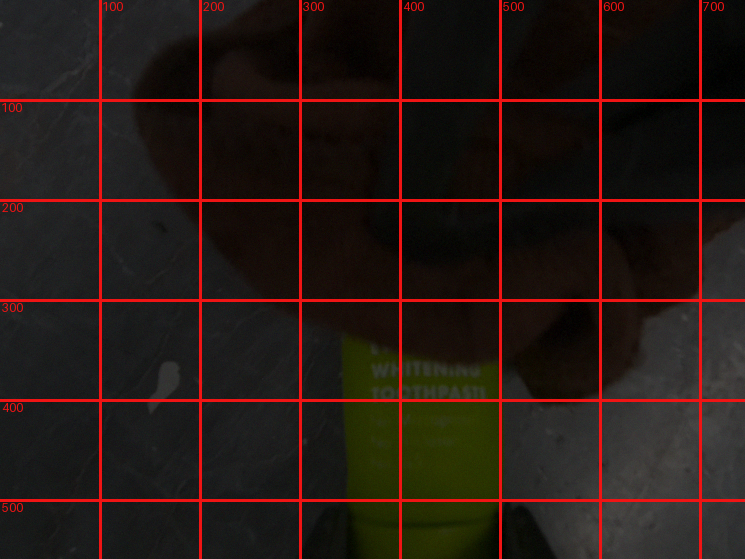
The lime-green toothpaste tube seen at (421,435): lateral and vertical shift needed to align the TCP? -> Adjust 0 millimeters left and 21 millimeters up.
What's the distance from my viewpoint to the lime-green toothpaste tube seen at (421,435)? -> About 87 millimeters.
